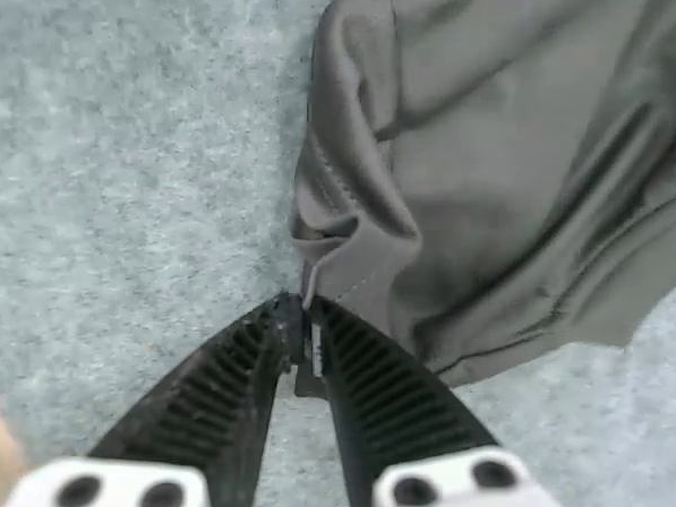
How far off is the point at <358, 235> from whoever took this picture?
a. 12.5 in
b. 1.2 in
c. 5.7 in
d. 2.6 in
c.
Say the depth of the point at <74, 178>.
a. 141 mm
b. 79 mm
a.
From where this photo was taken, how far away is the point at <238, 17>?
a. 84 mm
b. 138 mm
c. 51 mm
b.
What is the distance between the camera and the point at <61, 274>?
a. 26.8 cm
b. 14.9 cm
b.
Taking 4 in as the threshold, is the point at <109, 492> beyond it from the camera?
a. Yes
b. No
b.
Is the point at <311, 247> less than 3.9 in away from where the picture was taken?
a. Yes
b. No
b.
